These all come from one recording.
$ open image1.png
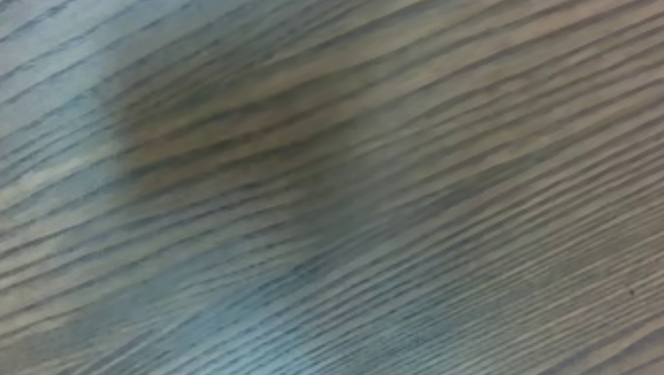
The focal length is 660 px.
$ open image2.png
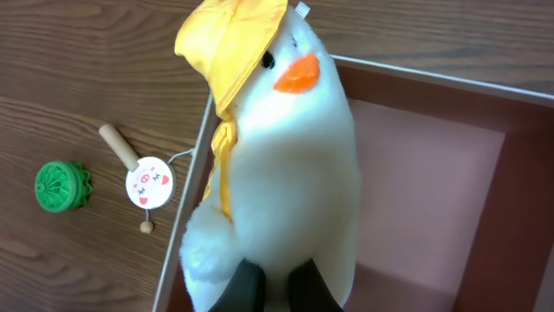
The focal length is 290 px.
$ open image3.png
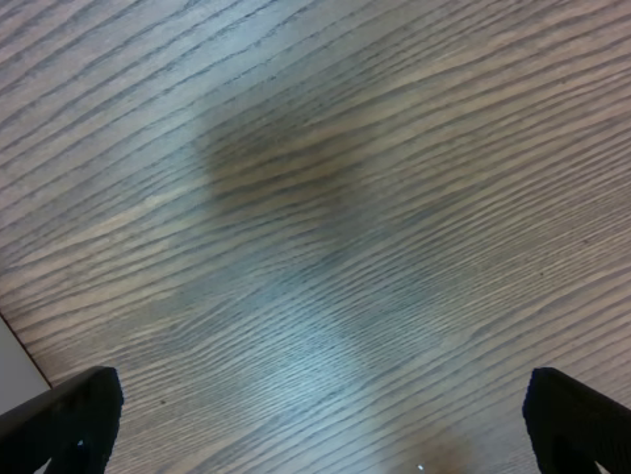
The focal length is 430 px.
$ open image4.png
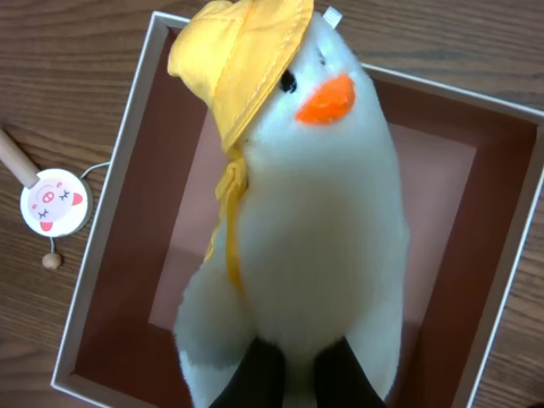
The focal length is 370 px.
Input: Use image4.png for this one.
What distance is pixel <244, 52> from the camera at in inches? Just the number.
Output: 4
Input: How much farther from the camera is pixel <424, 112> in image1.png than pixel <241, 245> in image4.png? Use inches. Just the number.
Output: 6
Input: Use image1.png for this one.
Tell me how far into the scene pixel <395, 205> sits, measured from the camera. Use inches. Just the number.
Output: 10
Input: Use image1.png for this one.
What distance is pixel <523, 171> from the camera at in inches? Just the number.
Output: 10
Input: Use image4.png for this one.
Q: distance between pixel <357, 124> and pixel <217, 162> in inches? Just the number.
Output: 7
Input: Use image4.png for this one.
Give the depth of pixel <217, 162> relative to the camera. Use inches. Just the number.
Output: 11
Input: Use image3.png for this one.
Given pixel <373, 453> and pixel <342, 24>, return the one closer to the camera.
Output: pixel <342, 24>
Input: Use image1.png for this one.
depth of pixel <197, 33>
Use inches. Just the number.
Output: 9
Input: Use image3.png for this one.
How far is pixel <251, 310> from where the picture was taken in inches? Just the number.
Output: 10
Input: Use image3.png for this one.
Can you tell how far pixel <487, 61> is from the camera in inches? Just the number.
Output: 9
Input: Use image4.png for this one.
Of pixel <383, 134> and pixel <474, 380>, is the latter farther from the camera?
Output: Yes.
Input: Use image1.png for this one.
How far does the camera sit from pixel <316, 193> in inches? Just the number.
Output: 10
